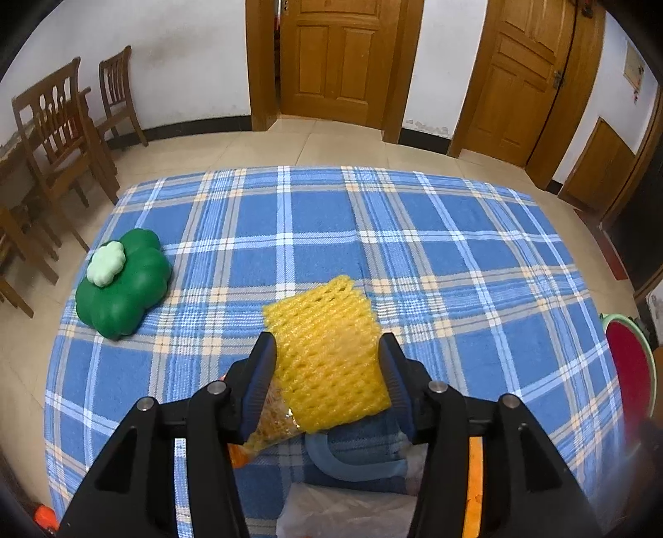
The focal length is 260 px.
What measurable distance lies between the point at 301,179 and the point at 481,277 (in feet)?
0.62

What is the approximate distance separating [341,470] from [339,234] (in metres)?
0.16

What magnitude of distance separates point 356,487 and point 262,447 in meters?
0.05

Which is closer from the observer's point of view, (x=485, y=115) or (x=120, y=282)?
(x=120, y=282)

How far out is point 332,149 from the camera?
53.61 inches

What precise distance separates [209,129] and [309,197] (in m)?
1.79

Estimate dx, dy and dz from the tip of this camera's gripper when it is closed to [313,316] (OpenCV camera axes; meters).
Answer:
(-0.008, -0.011, 0.010)

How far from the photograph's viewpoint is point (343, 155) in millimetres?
1319

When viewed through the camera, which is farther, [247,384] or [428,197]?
[428,197]

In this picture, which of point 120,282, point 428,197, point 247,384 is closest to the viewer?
point 247,384

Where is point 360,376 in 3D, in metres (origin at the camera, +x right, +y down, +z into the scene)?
(0.016, 0.050, 0.117)

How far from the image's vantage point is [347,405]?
10.9cm

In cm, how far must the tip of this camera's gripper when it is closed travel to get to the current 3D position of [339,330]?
0.8

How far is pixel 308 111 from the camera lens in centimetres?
159.5

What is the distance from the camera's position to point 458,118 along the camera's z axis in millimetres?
1229

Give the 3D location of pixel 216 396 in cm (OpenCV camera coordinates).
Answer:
(-3.6, 3.9, 6.9)

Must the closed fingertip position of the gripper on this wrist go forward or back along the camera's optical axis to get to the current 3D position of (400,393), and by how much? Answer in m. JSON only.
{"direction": "back", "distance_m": 0.048}

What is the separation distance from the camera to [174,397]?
119mm

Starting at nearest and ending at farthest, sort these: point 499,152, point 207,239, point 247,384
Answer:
point 247,384
point 207,239
point 499,152

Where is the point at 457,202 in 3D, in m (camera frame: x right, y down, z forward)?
(0.136, -0.075, 0.237)

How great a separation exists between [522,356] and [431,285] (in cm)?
9.4

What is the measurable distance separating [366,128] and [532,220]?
1655mm

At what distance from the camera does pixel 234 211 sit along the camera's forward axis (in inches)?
8.31

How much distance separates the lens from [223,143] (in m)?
1.40

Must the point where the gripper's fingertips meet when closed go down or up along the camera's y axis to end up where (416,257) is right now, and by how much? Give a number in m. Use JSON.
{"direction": "up", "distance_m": 0.047}

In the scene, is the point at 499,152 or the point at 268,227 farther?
the point at 499,152

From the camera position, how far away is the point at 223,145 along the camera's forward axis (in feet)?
4.55
